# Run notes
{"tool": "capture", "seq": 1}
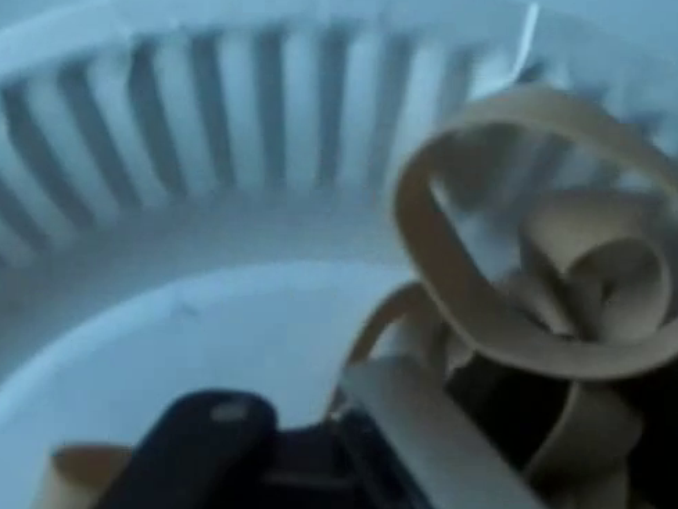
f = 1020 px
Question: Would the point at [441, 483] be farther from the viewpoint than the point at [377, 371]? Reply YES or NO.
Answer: NO

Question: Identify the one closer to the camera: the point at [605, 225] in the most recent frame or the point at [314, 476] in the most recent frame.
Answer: the point at [314, 476] in the most recent frame

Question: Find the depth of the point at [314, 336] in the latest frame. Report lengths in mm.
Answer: 157 mm

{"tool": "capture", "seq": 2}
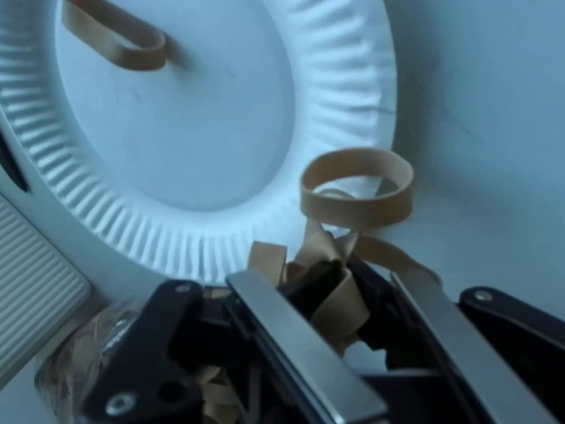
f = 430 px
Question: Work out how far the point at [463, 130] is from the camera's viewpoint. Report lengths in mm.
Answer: 160 mm

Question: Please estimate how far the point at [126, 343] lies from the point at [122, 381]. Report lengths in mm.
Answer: 14 mm

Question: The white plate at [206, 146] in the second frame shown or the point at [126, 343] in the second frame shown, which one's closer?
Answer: the point at [126, 343] in the second frame shown

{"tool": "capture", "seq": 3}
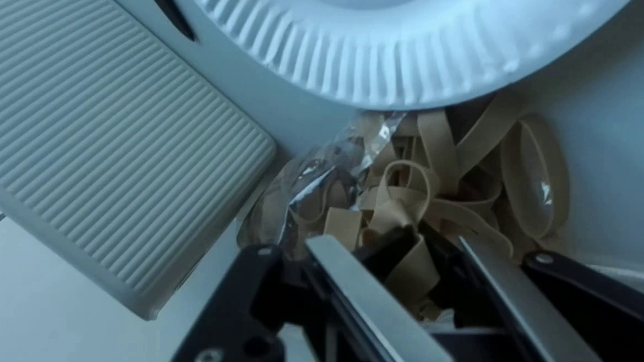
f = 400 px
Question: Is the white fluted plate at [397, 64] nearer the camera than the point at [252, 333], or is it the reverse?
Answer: the point at [252, 333]

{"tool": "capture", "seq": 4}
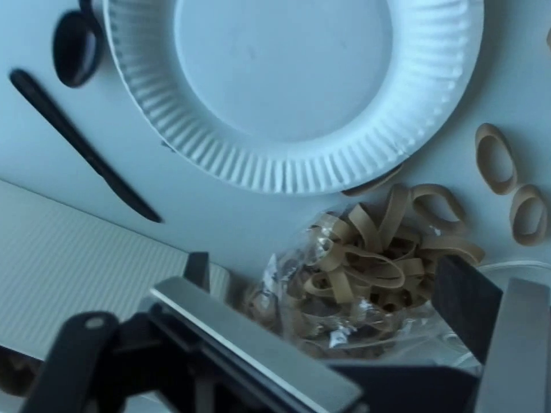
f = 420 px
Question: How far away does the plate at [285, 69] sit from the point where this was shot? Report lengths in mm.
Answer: 279 mm

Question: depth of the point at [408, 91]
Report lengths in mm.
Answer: 273 mm

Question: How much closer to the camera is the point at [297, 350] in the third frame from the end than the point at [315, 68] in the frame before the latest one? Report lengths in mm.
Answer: 101 mm

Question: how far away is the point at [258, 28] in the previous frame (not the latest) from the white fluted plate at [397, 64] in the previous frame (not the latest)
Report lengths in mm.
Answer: 77 mm

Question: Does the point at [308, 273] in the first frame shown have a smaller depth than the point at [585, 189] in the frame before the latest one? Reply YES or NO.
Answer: YES

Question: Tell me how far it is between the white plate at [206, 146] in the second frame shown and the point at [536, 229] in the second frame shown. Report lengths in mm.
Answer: 148 mm

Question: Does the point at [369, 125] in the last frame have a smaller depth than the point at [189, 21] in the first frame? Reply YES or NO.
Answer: NO

